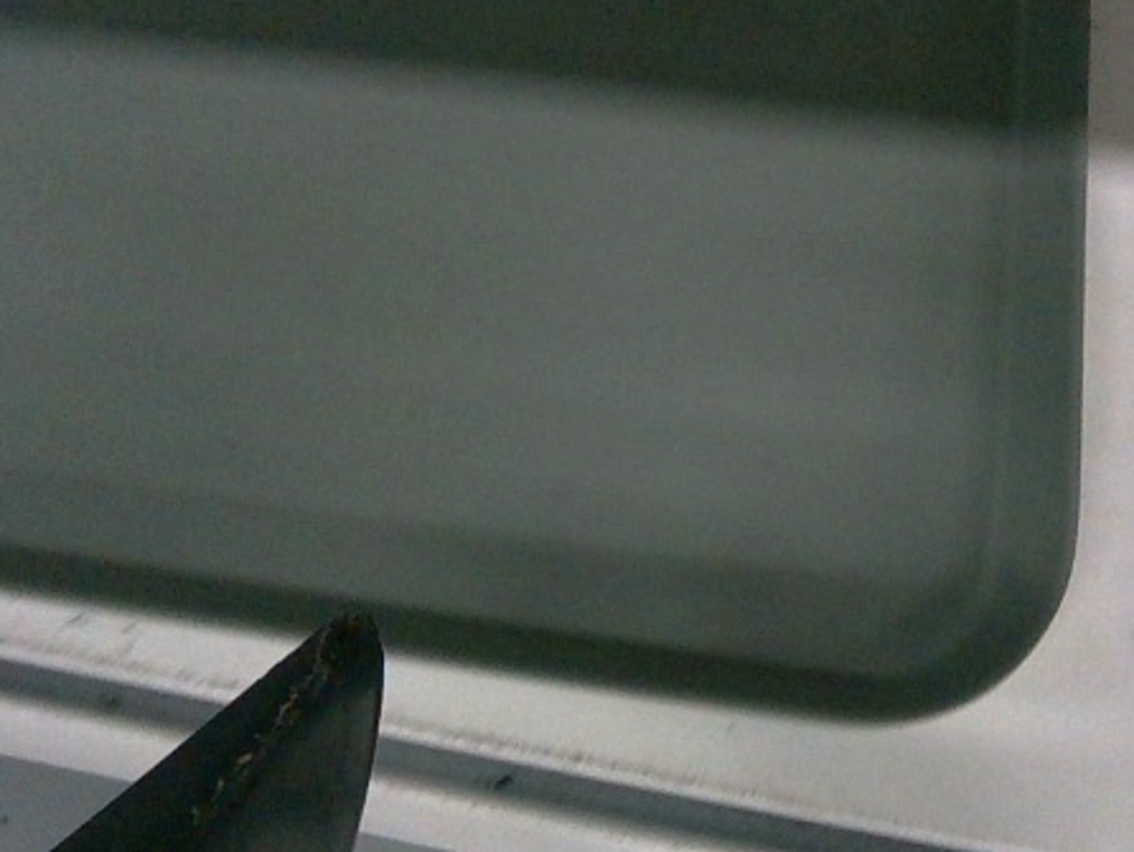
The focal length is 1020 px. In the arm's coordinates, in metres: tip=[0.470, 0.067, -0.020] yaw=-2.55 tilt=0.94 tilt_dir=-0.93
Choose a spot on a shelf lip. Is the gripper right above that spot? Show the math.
Shelf lip: at (624, 835)
Where the gripper would land: (782, 723)
Gap right in the image: about -0.024 m
Gap up in the image: about -0.016 m
Image right, in the arm's axes = (cos(yaw), sin(yaw)) = (cos(-2.55), sin(-2.55)) = (-0.830, -0.558)
Image up, in the arm's axes = (-sin(yaw), cos(yaw)) = (0.558, -0.830)
Move = gap right * image right + gap up * image up = -0.024 * (-0.830, -0.558) + (-0.016) * (0.558, -0.830) = (0.011, 0.027) m
Target = tip + move = (0.470, 0.067) + (0.011, 0.027) = (0.481, 0.094) m
Distance to move = sqrt(0.011^2 + 0.027^2) = 0.029 m
Lined up (within 0.02 m)? 0.029 >= 0.02, so no
